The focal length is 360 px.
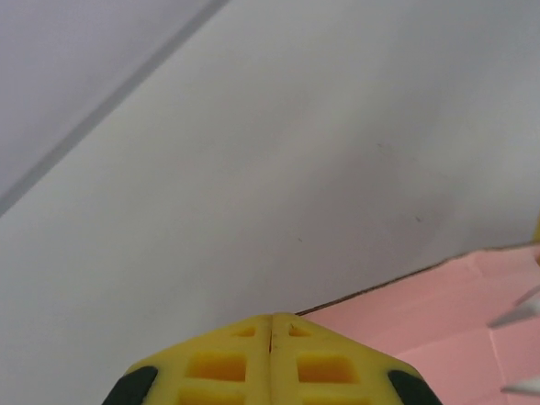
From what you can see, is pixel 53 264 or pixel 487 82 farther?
pixel 53 264

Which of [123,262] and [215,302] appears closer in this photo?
[215,302]

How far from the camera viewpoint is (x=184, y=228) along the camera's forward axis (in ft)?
1.08

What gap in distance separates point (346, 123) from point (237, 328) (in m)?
0.28

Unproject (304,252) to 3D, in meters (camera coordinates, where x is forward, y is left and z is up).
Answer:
(0.296, -0.028, -0.041)

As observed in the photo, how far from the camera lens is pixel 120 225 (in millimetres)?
347

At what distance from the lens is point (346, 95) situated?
342 millimetres

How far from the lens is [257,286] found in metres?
0.29

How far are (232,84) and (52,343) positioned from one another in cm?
30.0

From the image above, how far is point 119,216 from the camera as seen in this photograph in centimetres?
35.1

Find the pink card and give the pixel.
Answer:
[456,318]

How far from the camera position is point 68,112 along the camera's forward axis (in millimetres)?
408

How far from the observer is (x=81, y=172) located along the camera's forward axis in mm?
385

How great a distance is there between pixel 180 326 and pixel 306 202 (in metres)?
0.15

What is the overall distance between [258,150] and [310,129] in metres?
0.05

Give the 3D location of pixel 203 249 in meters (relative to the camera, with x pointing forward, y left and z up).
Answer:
(0.318, 0.059, -0.041)

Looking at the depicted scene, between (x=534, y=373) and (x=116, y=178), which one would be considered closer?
(x=534, y=373)

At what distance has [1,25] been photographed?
0.32 meters
